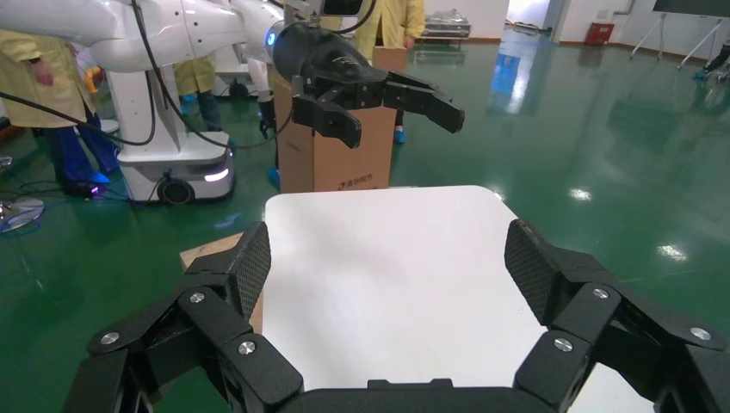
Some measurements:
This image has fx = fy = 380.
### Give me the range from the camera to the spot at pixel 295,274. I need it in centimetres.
70.7

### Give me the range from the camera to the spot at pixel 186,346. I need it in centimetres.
9.6

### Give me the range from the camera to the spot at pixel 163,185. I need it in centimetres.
236.0

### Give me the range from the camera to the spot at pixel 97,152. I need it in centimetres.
248.2

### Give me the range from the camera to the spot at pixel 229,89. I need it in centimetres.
399.5

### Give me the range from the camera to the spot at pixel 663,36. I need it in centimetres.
584.0

